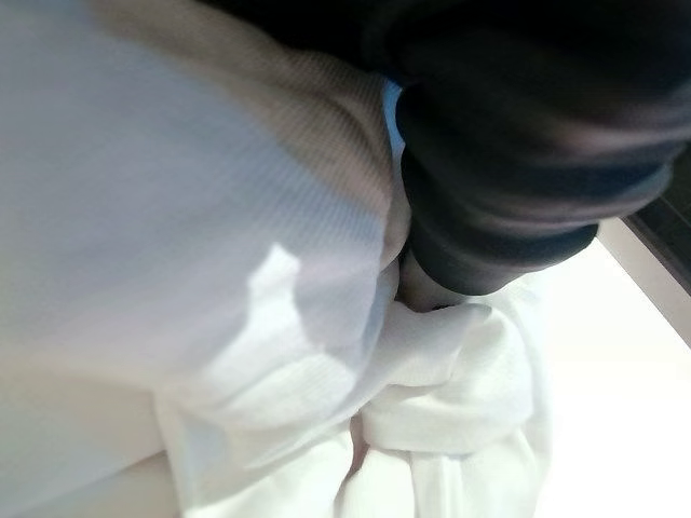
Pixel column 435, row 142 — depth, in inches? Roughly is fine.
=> That's 3 in.
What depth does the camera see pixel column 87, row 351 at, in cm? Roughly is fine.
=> About 8 cm.
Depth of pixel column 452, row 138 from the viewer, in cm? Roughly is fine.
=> Roughly 6 cm from the viewpoint.
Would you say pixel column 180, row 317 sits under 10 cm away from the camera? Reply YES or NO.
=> YES.
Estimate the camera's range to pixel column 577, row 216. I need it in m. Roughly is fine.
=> That's 0.07 m.
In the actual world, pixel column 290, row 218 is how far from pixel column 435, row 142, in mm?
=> That's roughly 35 mm.
